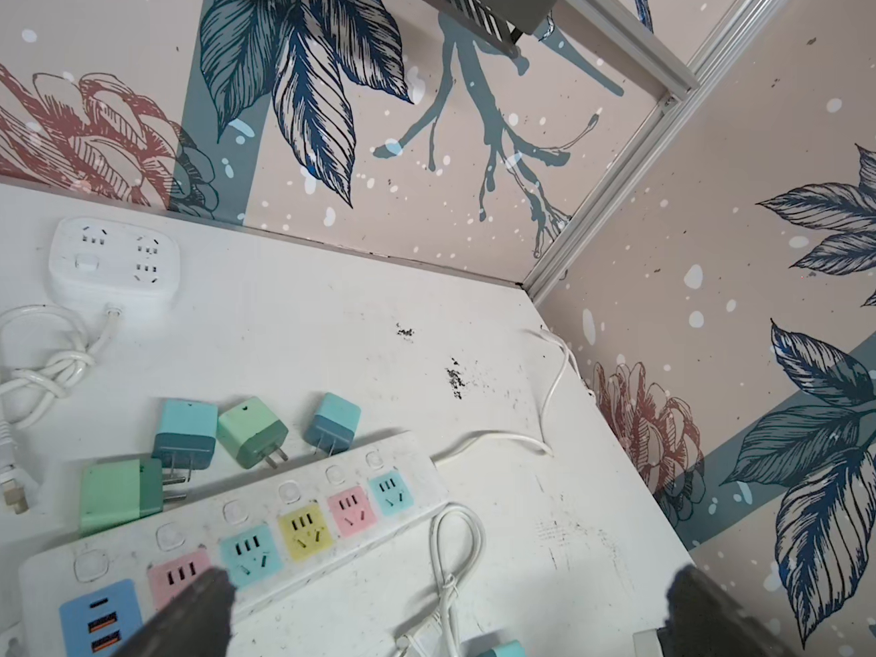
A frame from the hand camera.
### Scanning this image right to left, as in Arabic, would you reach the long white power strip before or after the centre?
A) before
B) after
B

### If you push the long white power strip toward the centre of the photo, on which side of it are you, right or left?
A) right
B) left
B

